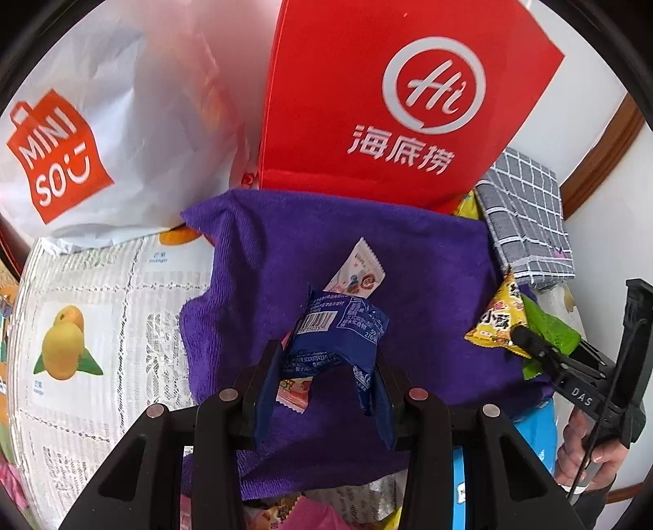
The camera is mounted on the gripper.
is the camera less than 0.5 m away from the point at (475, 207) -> yes
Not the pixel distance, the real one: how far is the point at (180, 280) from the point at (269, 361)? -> About 0.122 m apart.
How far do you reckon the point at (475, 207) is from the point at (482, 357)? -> That's roughly 0.178 m.
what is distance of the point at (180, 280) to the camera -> 0.173 m from the camera.
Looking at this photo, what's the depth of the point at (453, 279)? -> That's 0.236 m.
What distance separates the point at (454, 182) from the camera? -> About 0.211 m from the camera.
